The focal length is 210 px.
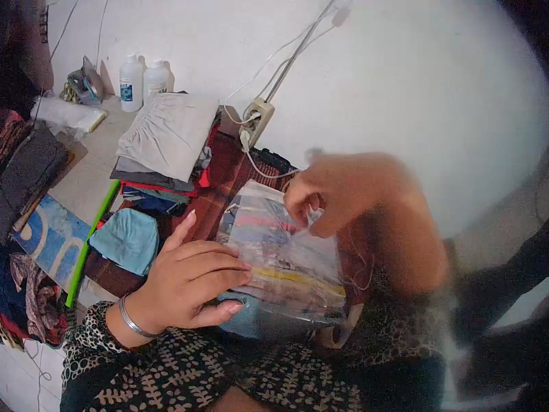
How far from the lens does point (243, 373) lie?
22.7cm

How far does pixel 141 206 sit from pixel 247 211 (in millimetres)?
327

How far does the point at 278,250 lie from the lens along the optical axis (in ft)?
0.848

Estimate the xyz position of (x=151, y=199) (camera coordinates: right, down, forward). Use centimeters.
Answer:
(-28.1, -1.7, 42.6)

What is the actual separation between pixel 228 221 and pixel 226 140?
1.623 feet

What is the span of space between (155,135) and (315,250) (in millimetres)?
363

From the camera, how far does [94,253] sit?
0.348 m

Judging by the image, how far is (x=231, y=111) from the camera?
0.623m

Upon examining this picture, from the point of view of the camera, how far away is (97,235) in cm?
33.4

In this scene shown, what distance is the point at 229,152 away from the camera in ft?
2.191

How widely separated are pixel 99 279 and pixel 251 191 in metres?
0.413

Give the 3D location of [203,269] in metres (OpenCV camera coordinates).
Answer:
(-0.064, 0.058, 0.180)

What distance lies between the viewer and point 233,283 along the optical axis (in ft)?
0.613

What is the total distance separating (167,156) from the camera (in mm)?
364

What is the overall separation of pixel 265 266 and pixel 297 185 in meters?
0.098

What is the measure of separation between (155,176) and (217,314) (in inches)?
12.00

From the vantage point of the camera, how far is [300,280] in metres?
0.240

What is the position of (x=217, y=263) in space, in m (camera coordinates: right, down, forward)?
(-0.053, 0.054, 0.189)
